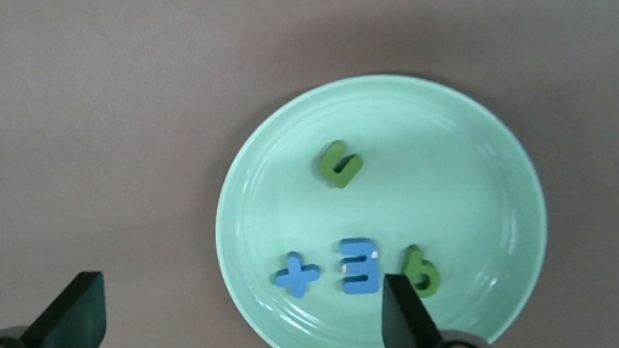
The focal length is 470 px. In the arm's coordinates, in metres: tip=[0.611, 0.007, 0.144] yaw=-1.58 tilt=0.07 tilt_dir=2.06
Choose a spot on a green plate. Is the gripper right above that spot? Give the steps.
Green plate: pixel (446, 184)
Spot straight below the gripper: (271, 189)
Error right in the picture ≈ 0.113 m
Error up in the picture ≈ 0.003 m
Picture right, in the arm's axes = (cos(yaw), sin(yaw)) = (cos(-1.58), sin(-1.58)) = (-0.009, -1.000)
Picture up, in the arm's axes = (-sin(yaw), cos(yaw)) = (1.000, -0.009)
Move = error right · picture right + error up · picture up = 0.113 · (-0.009, -1.000) + 0.003 · (1.000, -0.009) = (0.002, -0.113) m
New position = tip + move = (0.611, 0.007) + (0.002, -0.113) = (0.613, -0.106) m
Length of the move = √(0.002² + (-0.113)²) = 0.113 m
Lined up (within 0.02 m)? 0.113 ≥ 0.02, so no
